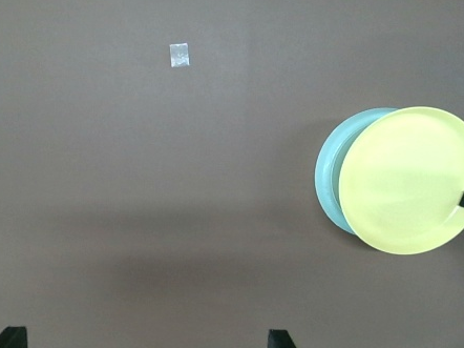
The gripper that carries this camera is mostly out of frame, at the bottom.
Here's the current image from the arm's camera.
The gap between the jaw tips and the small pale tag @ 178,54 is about 44 centimeters.
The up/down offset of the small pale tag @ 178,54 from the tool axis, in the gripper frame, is 20 centimeters up.
